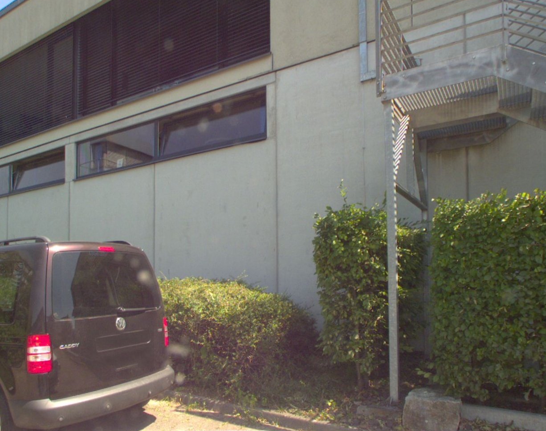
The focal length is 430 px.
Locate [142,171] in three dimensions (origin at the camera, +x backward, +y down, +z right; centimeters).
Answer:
(-928, -95, -290)

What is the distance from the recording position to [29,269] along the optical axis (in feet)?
10.6

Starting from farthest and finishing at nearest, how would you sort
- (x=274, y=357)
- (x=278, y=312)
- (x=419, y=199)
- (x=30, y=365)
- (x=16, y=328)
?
(x=419, y=199) → (x=278, y=312) → (x=274, y=357) → (x=16, y=328) → (x=30, y=365)

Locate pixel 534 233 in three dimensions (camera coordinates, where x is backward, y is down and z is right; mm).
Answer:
(-3874, 170, 2087)

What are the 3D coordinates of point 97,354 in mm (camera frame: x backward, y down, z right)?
(-3453, 1184, -1527)

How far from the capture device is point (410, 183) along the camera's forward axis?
558 cm

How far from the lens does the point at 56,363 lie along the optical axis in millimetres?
3197

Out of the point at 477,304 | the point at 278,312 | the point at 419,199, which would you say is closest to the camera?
the point at 477,304

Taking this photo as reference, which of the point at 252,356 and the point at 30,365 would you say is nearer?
the point at 30,365

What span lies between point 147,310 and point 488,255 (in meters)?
3.13

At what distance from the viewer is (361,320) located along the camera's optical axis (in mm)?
4556

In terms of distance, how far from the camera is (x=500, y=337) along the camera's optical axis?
406 cm

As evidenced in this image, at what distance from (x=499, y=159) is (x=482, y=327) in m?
3.05

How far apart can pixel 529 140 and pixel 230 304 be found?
14.3 feet

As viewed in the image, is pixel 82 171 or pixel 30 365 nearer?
pixel 30 365

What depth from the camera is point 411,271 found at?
17.3ft

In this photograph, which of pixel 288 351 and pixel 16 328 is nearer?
pixel 16 328

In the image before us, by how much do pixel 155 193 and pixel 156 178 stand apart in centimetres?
31

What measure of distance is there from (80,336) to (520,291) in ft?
12.1

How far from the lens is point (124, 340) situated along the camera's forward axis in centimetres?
368

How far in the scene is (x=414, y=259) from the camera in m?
5.32

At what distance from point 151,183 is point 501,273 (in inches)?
275

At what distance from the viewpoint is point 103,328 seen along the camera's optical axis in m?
3.61
